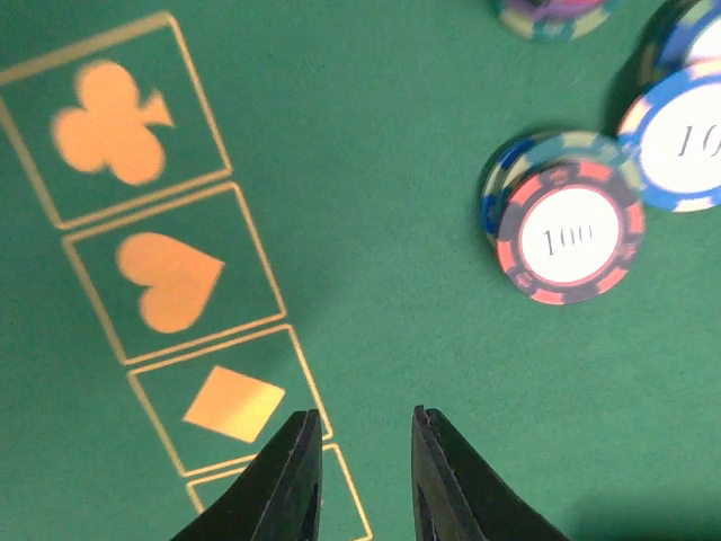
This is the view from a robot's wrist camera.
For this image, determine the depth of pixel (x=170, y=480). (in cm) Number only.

15.3

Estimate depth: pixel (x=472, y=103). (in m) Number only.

0.122

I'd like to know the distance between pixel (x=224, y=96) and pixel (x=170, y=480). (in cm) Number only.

12.9

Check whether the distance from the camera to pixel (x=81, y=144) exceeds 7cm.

yep

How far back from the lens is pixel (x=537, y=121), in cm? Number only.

12.3

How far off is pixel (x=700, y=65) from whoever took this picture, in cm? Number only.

11.0

